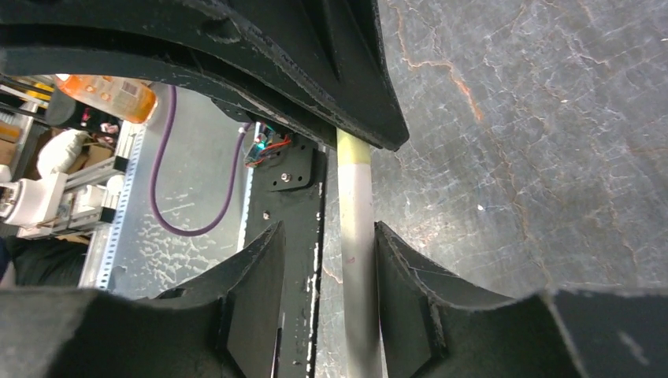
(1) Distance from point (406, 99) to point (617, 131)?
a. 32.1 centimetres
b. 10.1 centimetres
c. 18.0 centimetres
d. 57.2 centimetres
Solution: c
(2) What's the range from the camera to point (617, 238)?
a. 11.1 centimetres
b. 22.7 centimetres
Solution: b
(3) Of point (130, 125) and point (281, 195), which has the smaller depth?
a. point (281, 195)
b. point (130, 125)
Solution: a
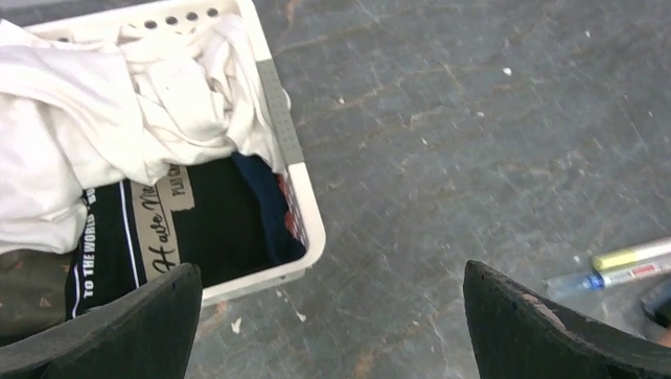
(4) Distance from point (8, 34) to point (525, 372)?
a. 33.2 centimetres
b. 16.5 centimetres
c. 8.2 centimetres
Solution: a
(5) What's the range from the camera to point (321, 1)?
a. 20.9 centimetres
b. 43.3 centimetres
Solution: b
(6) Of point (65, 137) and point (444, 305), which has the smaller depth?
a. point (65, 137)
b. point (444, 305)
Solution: a
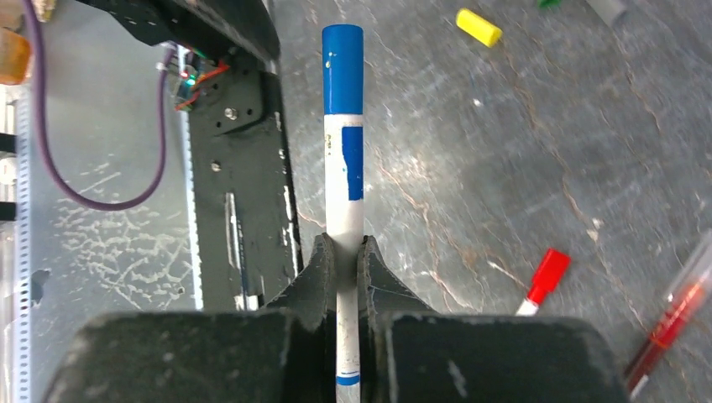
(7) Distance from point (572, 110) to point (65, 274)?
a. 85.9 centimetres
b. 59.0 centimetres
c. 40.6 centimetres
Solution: b
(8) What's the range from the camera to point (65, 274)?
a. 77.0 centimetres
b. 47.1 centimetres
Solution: b
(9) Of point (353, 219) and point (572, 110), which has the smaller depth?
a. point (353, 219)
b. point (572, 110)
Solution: a
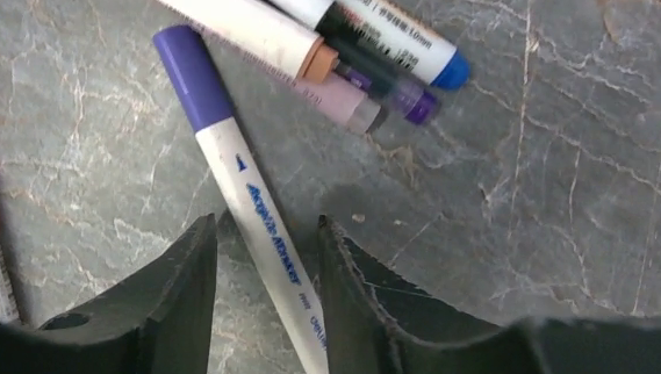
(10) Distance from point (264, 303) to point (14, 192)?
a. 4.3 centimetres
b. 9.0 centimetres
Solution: b
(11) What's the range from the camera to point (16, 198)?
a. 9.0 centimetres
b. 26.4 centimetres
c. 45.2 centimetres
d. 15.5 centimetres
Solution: d
